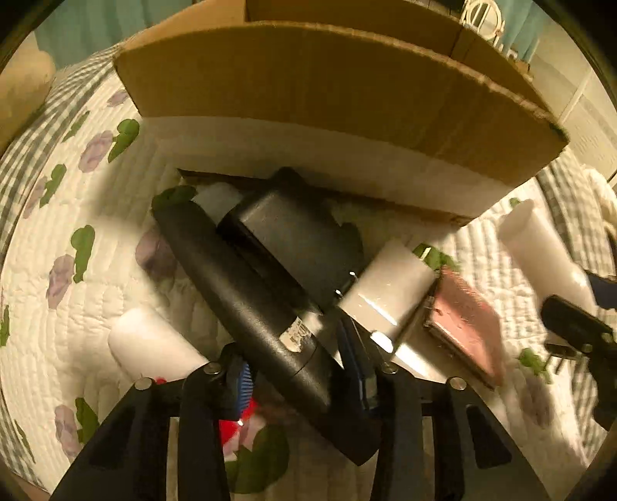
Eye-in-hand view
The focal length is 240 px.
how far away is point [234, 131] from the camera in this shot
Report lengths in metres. about 0.09 m
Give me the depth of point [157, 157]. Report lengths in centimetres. about 15 cm
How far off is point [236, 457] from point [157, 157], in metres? about 0.21 m
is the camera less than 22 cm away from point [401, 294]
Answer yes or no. yes
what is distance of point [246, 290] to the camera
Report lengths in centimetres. about 9 cm
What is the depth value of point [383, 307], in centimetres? about 12 cm
